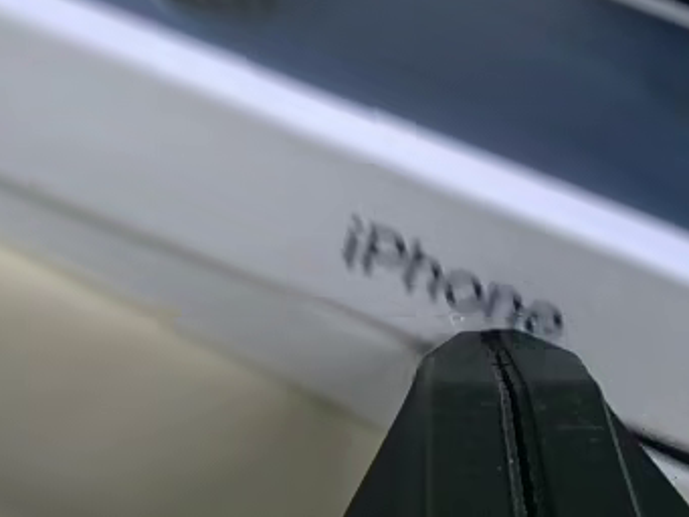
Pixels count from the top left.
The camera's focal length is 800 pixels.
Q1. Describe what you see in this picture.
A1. A blurry close-up shows the tip of a dark gripper in front of a white, box-like item with "iPhone" printed on its side and a dark blue area above, next to a plain beige surface.

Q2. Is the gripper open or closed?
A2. It looks closed, with its two dark fingers meeting along a narrow seam.

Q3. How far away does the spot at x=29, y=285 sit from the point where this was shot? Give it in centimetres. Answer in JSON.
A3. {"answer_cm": 11.7}

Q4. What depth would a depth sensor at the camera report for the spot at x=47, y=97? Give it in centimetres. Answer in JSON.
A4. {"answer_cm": 10.0}

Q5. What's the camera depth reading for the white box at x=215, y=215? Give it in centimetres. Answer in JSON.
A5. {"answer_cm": 10.1}

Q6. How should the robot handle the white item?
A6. Hold it gently by its sides so that it isn't crushed or scratched.

